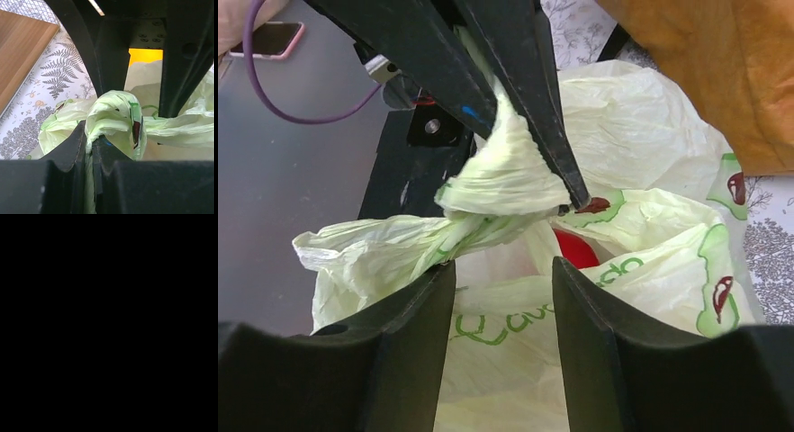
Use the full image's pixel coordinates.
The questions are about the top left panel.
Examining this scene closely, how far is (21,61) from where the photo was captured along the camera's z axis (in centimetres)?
41.8

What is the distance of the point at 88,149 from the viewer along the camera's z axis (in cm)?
10.0

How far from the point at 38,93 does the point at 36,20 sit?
195 millimetres

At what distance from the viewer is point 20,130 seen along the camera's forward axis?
0.370 meters

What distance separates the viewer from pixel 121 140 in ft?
0.416

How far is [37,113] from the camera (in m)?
0.381

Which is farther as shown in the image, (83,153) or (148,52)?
(148,52)

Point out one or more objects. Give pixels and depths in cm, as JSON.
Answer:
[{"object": "green bag", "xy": [196, 121], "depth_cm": 14.4}]

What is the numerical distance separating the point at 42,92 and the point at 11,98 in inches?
2.53

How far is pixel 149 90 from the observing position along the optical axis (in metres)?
0.177

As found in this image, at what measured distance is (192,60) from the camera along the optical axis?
0.110 meters

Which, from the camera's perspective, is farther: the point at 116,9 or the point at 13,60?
the point at 13,60

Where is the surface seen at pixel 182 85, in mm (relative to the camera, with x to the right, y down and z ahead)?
(46, -13, 123)

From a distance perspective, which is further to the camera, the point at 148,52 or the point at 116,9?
the point at 148,52

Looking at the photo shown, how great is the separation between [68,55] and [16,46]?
12.4 cm

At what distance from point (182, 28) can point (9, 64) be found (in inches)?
16.10

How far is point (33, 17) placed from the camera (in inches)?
18.44

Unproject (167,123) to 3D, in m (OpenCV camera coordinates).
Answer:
(0.041, 0.011, 0.140)
